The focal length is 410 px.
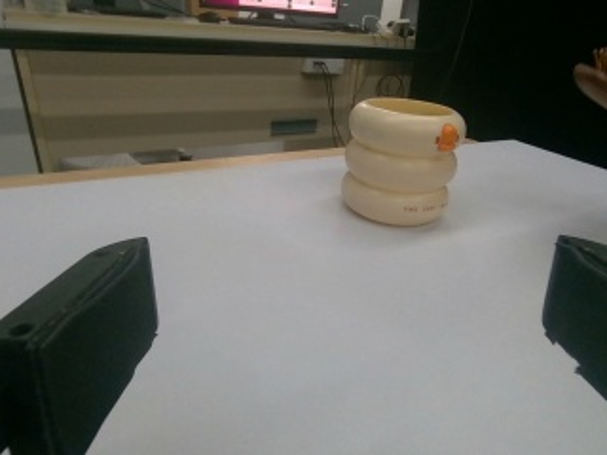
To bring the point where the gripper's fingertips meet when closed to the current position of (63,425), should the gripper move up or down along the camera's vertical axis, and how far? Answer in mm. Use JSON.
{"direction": "down", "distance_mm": 22}

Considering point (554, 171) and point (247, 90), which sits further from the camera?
point (247, 90)

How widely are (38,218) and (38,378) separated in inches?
13.14

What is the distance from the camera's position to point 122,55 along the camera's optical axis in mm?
1283

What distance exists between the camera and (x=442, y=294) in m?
0.283

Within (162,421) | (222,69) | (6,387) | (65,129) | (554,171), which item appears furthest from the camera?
(222,69)

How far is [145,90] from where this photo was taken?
136.4 centimetres

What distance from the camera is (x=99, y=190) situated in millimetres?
396

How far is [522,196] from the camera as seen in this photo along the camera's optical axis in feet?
1.551

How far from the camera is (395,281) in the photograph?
0.961 ft

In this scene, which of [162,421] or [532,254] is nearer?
[162,421]

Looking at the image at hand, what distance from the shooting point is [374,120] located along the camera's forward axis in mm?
341

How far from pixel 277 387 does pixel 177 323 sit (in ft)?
0.242

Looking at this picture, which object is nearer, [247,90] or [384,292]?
[384,292]

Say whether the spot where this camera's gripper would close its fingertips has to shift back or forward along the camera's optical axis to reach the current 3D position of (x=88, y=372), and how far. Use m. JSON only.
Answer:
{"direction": "back", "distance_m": 0.047}

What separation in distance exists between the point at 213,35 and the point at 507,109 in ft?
3.571

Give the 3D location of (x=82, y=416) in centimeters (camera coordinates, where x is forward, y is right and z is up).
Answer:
(6.6, -3.5, -3.0)

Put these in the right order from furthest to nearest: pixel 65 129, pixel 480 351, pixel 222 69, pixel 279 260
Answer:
1. pixel 222 69
2. pixel 65 129
3. pixel 279 260
4. pixel 480 351

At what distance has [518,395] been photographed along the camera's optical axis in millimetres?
208

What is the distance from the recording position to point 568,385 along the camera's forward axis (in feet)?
0.710

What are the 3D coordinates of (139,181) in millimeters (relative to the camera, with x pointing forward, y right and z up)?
(424, -169, 48)

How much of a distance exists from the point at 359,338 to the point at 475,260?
14.5cm

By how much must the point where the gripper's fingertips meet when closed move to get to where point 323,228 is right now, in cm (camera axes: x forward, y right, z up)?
(24.6, 0.8, 0.7)

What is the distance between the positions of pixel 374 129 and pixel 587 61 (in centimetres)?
130.7

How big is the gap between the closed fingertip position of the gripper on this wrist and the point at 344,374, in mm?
121

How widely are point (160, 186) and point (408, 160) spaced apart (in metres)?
0.244

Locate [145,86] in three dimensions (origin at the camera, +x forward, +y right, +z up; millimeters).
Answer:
(1359, -524, 468)
